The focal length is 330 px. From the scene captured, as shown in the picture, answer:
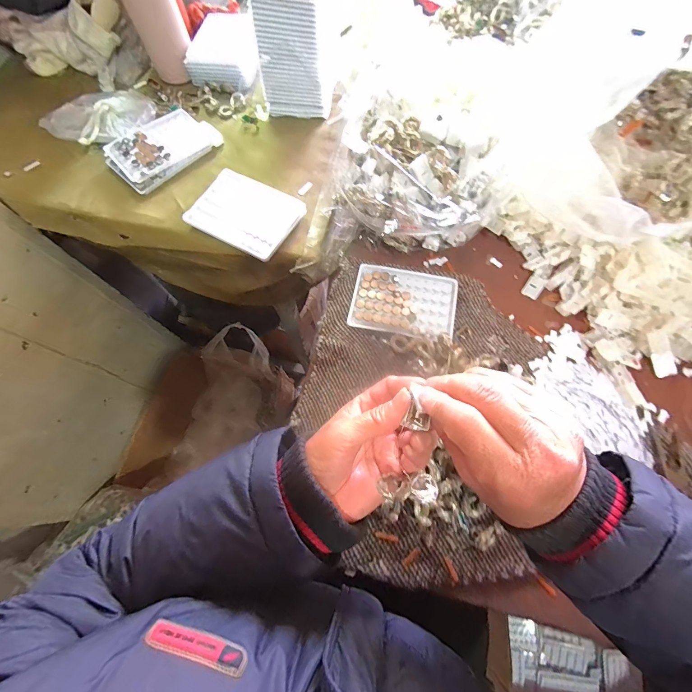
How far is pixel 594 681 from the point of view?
28.98 inches

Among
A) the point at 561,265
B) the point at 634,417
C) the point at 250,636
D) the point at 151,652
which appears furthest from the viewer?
the point at 561,265

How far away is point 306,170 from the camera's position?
48.0 centimetres

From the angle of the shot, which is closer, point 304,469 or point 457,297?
point 304,469

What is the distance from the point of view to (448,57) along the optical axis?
53.3 centimetres

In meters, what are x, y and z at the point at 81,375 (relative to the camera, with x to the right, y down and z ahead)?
(-0.505, 0.057, 0.634)

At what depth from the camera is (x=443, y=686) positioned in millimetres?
190

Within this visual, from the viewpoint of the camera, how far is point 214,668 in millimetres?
162

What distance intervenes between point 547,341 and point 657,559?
287 millimetres

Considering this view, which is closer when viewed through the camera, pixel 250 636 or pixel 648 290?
pixel 250 636

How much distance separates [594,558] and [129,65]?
35.09 inches

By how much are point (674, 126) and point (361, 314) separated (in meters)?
0.424

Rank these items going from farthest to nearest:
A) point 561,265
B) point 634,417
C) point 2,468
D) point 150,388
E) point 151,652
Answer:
point 150,388, point 2,468, point 561,265, point 634,417, point 151,652

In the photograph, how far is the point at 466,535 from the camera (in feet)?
1.085

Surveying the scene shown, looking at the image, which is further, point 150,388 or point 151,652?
point 150,388

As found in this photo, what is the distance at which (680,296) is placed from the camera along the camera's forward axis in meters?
0.395

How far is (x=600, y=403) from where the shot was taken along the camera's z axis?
0.373 meters

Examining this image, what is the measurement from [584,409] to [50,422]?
0.832 m

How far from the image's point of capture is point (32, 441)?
0.574m

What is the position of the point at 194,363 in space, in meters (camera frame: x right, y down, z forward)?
(-0.475, 0.056, 1.038)

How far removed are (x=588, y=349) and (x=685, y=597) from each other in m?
0.300

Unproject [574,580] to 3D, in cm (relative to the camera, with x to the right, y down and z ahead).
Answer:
(12.8, 13.1, 18.5)

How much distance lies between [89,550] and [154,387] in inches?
26.46
